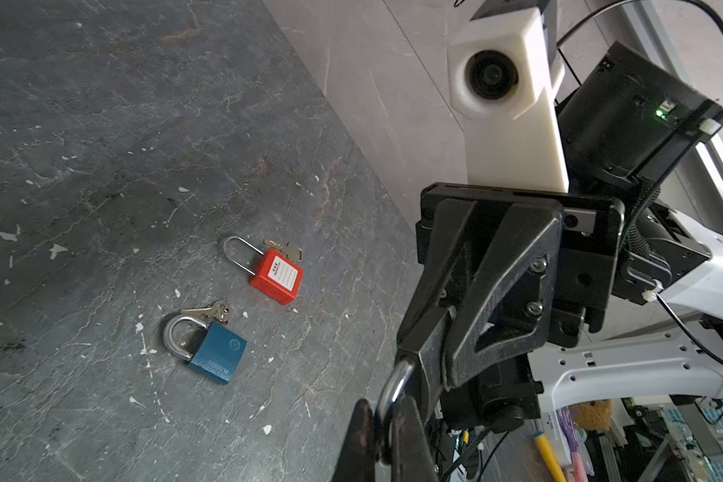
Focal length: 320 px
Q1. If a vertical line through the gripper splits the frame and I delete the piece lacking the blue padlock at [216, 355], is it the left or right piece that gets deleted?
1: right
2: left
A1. 1: right

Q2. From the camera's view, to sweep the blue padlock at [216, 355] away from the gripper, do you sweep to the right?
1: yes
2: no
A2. 2: no

